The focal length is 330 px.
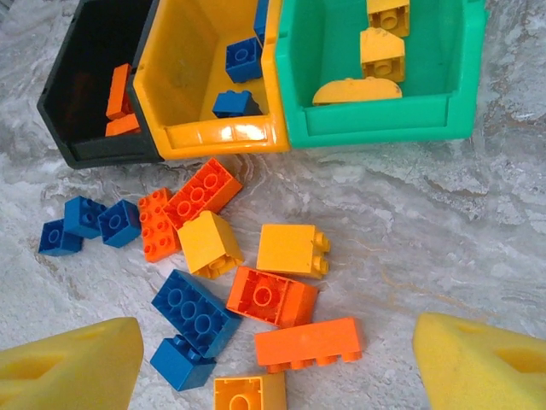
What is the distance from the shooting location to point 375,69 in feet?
0.836

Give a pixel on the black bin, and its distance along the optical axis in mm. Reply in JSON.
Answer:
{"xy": [102, 152], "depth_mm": 321}

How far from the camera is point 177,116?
0.301m

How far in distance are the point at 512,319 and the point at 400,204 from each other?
94 millimetres

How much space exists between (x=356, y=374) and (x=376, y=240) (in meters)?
0.088

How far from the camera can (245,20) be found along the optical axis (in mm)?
347

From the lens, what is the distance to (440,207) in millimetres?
226

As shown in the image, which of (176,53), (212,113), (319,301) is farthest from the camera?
(212,113)

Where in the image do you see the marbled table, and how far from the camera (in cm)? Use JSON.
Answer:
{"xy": [478, 239], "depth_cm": 21.1}

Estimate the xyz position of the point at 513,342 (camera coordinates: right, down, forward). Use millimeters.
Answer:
(52, 30, 71)

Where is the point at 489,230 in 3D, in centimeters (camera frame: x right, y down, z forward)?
(13.7, 1.6, 21.0)

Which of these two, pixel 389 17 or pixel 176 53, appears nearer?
pixel 389 17

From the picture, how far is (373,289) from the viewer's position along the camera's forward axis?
0.732ft

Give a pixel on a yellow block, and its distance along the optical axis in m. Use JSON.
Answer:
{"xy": [249, 395], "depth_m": 0.191}

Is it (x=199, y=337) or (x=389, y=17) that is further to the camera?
(x=389, y=17)

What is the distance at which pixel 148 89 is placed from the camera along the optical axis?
26.7 cm

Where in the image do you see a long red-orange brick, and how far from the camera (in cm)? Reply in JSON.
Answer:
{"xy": [307, 344], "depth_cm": 19.6}

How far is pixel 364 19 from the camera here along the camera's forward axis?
0.989 ft

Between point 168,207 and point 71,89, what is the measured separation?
0.568 ft

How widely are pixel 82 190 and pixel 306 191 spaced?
0.258 meters

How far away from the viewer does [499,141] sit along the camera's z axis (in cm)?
22.7

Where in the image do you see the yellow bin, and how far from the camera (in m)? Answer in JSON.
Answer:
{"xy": [220, 135], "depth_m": 0.266}

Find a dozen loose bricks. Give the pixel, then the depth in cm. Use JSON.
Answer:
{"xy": [194, 308], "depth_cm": 25.1}
